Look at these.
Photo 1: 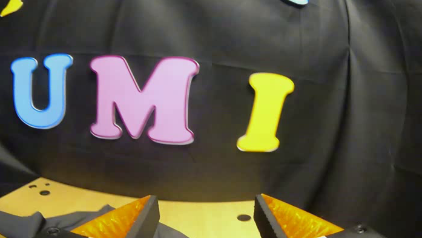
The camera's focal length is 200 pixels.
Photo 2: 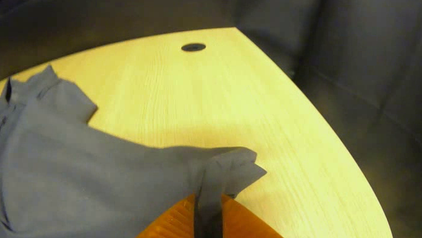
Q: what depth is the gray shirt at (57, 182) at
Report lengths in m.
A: 0.140 m.
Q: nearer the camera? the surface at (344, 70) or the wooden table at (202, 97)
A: The wooden table at (202, 97).
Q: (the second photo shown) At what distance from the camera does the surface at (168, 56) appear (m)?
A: 0.364 m.
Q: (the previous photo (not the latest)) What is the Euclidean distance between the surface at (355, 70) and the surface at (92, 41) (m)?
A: 1.049 m.
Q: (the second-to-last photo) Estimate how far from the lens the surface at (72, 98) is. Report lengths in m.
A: 0.549 m.
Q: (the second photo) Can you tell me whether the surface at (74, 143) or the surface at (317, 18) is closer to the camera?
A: The surface at (74, 143).
